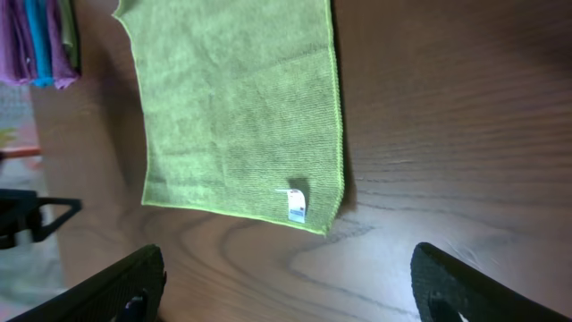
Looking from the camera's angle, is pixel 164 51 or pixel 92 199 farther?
pixel 92 199

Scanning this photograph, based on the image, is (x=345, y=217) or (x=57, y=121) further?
(x=57, y=121)

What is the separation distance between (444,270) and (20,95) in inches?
51.86

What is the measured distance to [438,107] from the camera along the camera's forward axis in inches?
6.94

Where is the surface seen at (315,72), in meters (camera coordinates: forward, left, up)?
(0.224, -0.025, 0.067)

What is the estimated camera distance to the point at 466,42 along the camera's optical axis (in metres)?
0.163

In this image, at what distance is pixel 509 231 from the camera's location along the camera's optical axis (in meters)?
0.162

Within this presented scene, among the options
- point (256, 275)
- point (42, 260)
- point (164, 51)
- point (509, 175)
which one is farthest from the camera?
point (42, 260)

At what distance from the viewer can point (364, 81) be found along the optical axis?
7.99 inches

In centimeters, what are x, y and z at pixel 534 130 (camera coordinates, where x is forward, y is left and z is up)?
(15.0, -13.1, 1.5)

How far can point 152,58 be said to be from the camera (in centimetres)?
37.4

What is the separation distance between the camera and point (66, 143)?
665 millimetres

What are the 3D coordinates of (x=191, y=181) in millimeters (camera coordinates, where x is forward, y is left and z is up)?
(352, 111, -26)

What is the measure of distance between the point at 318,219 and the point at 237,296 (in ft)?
0.548

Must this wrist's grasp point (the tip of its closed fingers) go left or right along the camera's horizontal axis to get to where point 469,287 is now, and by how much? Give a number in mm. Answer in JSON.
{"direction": "right", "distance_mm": 42}

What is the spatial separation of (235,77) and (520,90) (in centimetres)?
21.9

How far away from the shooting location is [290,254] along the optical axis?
27.2cm

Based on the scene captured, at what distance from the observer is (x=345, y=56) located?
0.209 m

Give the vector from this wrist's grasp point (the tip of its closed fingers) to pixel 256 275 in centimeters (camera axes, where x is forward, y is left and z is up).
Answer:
(21.3, 2.9, -8.8)

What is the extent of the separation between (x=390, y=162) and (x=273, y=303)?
0.194 meters

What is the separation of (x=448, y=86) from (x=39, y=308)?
200 millimetres

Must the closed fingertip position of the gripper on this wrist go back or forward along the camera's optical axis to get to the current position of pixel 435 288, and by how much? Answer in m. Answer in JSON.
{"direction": "back", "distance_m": 0.019}

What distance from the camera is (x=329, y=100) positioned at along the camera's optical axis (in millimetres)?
220

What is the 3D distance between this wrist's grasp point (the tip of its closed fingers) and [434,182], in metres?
0.133

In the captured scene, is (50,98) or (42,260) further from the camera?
(42,260)

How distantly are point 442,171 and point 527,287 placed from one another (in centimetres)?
7.7

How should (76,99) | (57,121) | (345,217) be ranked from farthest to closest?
(57,121)
(76,99)
(345,217)
